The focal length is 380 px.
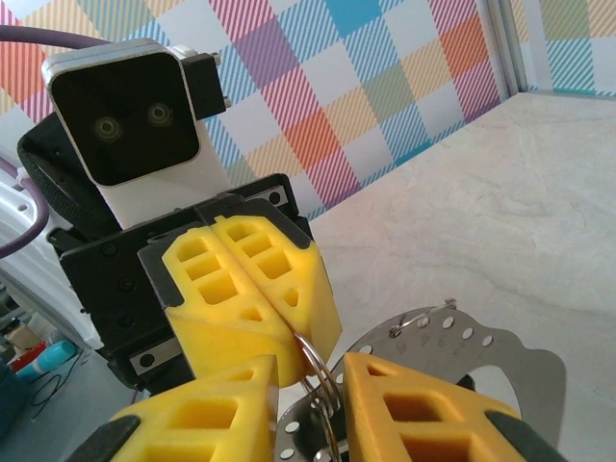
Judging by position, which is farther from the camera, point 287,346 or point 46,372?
point 46,372

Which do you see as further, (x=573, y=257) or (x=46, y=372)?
(x=46, y=372)

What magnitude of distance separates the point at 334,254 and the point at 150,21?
0.47m

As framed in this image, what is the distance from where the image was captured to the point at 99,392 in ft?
2.04

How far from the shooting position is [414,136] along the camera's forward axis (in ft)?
2.57

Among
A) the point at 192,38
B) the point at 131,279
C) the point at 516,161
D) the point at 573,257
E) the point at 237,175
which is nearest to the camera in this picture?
the point at 131,279

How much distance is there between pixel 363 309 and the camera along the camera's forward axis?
0.48 m

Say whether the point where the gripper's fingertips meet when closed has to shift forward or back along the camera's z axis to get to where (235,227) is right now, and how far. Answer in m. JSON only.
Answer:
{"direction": "forward", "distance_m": 0.045}

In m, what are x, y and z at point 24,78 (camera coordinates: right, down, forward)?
(-0.441, -0.243, 0.592)

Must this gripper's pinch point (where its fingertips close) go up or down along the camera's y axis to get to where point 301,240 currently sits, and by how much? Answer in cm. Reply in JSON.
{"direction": "up", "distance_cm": 3.2}

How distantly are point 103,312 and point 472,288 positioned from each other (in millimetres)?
386

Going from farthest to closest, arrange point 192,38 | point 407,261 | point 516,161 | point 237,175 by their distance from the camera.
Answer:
1. point 237,175
2. point 192,38
3. point 516,161
4. point 407,261

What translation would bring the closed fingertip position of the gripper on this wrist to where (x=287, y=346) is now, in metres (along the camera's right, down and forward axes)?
(-0.005, -0.007, 0.000)

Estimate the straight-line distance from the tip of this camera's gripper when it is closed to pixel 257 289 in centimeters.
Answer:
2.9

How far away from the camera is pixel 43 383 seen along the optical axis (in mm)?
741

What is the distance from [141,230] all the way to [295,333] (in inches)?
3.24

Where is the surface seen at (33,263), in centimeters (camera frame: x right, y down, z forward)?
(-28.0, 3.2, 38.7)

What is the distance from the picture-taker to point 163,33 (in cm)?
60.7

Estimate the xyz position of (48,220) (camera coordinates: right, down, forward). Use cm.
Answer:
(-19.6, -0.9, 28.9)

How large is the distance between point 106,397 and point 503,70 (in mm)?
946

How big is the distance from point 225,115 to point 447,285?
1.553 ft

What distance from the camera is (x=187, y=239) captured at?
13.3 cm

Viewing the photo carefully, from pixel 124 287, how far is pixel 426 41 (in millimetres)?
748

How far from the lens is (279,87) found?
0.68 metres

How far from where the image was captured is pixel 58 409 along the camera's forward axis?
64.1 cm

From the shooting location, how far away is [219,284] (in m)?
0.11

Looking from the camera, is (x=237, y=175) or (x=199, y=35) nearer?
(x=199, y=35)
